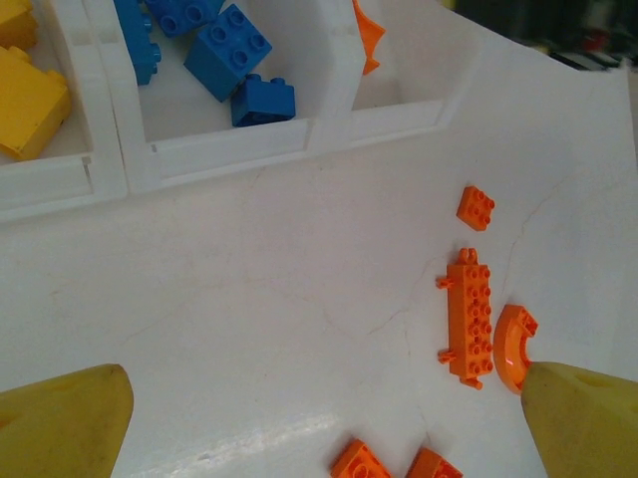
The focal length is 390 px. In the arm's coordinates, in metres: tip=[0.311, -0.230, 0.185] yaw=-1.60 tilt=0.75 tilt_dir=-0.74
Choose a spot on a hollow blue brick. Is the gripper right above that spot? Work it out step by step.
Hollow blue brick: at (229, 47)
Going straight down, the gripper lands at: (182, 320)
Offset right in the image ≈ 0.012 m
Offset up in the image ≈ 0.153 m
Image right, in the arm's axes = (cos(yaw), sin(yaw)) = (cos(-1.60), sin(-1.60)) = (-0.029, -1.000)
Image up, in the arm's axes = (-sin(yaw), cos(yaw)) = (1.000, -0.029)
Move = offset right × image right + offset up × image up = 0.012 × (-0.029, -1.000) + 0.153 × (1.000, -0.029) = (0.153, -0.016) m
Target = tip + move = (0.311, -0.230) + (0.153, -0.016) = (0.464, -0.246) m
Length of the move = √(0.153² + (-0.016)²) = 0.154 m
Lined up (within 0.02 m)? 0.154 ≥ 0.02, so no
